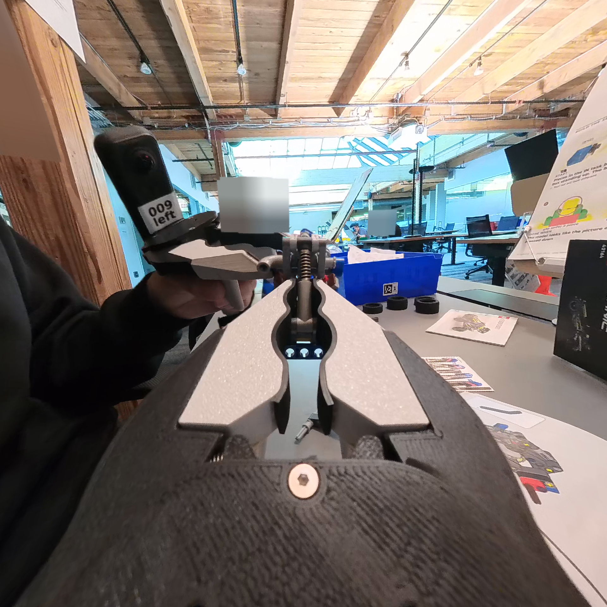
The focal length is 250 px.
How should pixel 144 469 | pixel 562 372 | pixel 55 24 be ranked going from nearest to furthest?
pixel 144 469 → pixel 562 372 → pixel 55 24

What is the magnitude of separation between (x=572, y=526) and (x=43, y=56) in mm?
1162

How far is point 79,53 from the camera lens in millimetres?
758

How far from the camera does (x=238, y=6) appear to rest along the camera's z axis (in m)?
2.846

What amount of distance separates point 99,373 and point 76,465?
3.51 inches

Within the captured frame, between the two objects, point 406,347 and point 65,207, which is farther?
point 65,207

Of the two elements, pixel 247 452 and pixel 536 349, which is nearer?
pixel 247 452

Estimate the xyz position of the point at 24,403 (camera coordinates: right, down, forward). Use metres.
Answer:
(-0.235, 0.084, 0.214)

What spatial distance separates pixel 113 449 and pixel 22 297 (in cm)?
33.3

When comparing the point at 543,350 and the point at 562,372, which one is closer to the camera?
the point at 562,372

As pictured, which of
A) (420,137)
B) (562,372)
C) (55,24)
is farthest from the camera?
(420,137)

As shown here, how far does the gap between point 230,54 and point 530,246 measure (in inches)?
188.58

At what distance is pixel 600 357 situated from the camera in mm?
258

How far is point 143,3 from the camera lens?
2712 millimetres

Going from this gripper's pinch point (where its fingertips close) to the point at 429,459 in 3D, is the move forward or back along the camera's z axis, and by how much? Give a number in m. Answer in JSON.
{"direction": "back", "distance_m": 0.096}

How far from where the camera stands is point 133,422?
63mm

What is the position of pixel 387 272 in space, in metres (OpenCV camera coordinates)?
(0.199, -0.073, 0.605)

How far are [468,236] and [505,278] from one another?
7.104ft

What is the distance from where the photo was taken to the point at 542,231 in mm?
408

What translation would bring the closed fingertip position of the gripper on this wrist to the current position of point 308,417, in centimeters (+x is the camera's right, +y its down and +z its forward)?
(0.5, 12.3, 9.1)

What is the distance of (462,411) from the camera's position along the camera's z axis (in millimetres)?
67

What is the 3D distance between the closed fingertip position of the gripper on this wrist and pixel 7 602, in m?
0.267

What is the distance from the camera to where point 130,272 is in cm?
453.1

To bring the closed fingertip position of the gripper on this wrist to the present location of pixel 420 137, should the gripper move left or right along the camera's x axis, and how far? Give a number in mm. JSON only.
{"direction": "right", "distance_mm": 2200}

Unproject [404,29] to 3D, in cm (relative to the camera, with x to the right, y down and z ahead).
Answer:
(133.6, -362.3, 336.8)

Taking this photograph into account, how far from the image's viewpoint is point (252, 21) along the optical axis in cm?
305.2

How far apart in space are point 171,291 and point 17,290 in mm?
146
